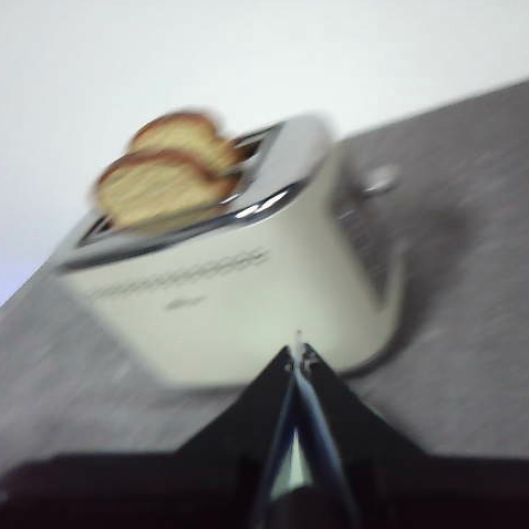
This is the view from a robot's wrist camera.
Locate a toaster and estimate the distance from the camera (mm).

(221,286), 359 mm

Where in the image can you see any bread?

(155,185)

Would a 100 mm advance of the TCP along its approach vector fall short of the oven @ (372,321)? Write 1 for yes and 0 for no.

not found

